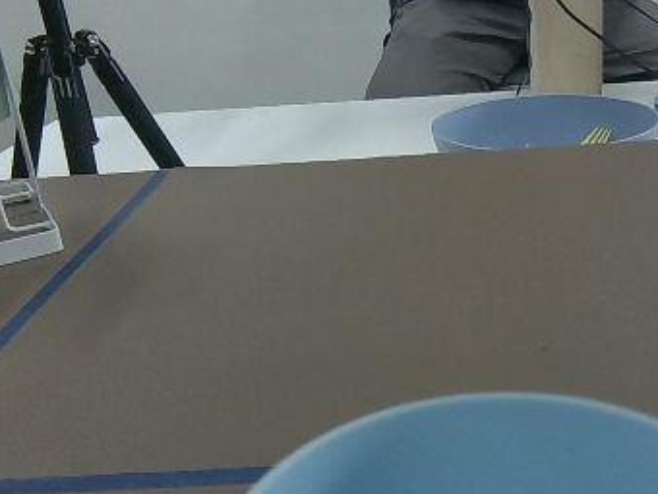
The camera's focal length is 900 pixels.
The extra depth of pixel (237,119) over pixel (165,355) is ninety centimetres.
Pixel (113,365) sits forty-two centimetres from the camera.
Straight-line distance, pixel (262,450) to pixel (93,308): eighteen centimetres.
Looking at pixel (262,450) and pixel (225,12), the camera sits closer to pixel (262,450).
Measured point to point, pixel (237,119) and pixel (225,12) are one hundred thirty-four centimetres apart.
